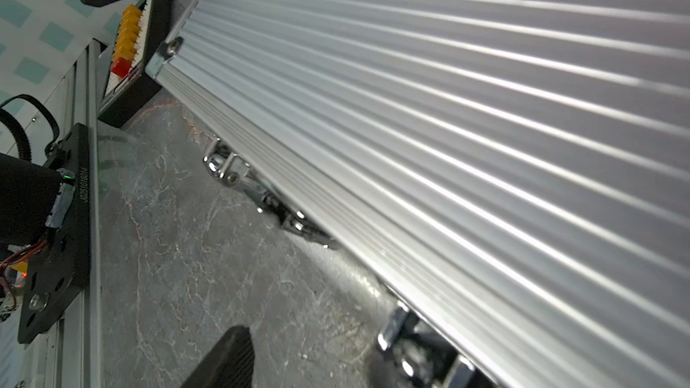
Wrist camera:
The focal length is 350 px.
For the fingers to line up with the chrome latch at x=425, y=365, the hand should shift 22 millimeters right.
